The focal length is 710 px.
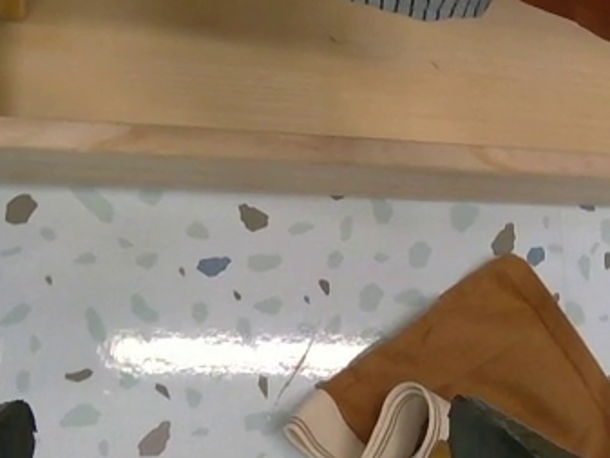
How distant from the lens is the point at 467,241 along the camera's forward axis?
0.466 metres

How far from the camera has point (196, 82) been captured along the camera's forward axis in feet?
1.405

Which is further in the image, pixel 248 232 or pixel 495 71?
pixel 495 71

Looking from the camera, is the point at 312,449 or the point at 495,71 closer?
the point at 312,449

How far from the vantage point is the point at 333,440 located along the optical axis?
0.390 meters

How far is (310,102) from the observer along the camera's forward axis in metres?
0.449

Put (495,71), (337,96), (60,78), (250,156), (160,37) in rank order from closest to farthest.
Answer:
1. (250,156)
2. (60,78)
3. (160,37)
4. (337,96)
5. (495,71)

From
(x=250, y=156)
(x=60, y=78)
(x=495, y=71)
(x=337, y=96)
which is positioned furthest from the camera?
(x=495, y=71)

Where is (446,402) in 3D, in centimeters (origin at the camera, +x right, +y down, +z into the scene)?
(8.0, 9.8, 39.5)

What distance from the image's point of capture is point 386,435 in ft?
1.257

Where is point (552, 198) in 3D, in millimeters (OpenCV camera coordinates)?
(167, -20, 484)

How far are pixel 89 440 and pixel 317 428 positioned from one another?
0.124 metres

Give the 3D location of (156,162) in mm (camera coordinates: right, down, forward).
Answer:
(-78, -34, 371)

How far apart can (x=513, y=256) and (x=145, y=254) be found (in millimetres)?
232

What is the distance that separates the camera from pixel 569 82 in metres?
0.522

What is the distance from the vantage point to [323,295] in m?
0.423

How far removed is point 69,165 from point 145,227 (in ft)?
0.187

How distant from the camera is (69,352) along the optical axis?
14.48 inches

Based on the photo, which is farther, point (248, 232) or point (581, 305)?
point (581, 305)

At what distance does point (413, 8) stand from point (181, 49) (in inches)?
7.25

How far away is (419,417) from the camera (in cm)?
39.4

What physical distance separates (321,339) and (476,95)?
204mm
